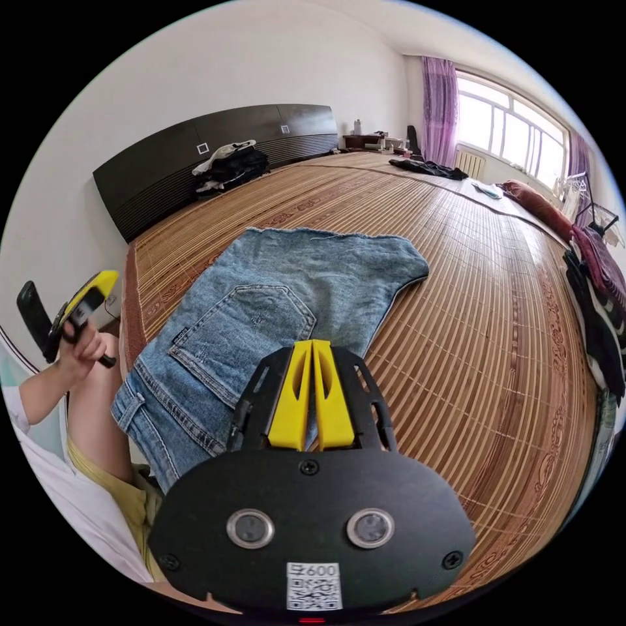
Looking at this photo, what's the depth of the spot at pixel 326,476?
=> Roughly 4.2 cm.
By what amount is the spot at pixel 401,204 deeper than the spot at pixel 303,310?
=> Roughly 24.3 cm.
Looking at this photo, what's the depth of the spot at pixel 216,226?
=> Roughly 59.1 cm.
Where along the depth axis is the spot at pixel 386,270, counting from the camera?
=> Roughly 32.5 cm.
